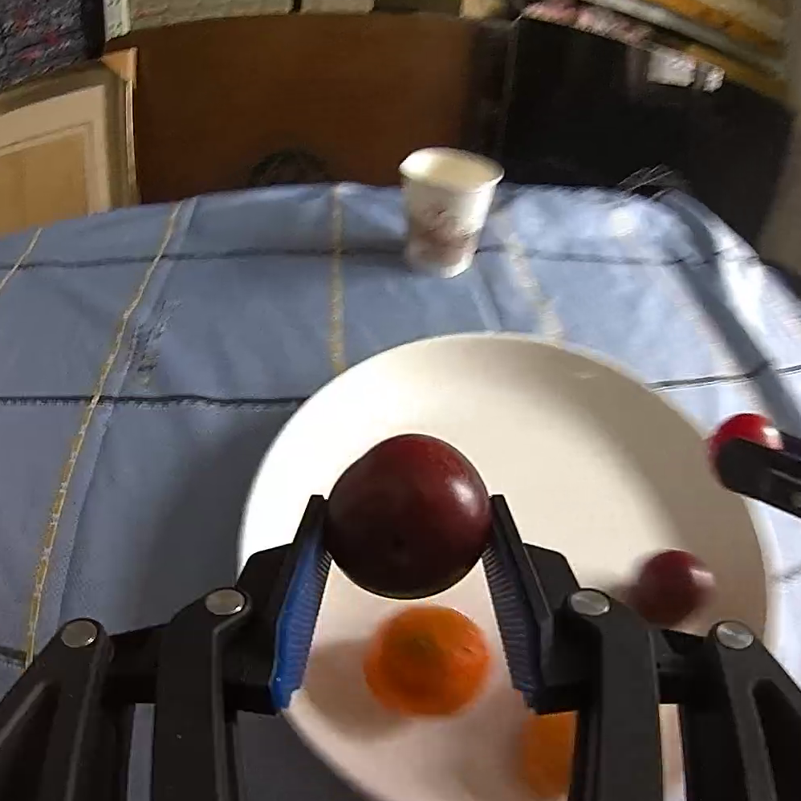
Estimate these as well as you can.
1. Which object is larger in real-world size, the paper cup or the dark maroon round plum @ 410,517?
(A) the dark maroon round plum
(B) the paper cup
B
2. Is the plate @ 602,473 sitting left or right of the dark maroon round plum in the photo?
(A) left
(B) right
B
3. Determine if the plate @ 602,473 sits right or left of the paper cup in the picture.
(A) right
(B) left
A
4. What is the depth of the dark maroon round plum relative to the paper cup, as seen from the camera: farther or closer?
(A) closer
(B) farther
A
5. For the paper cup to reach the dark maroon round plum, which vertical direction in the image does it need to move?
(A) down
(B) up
A
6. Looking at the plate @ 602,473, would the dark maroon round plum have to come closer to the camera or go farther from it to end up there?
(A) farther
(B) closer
A
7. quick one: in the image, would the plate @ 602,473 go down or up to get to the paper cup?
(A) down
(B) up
B
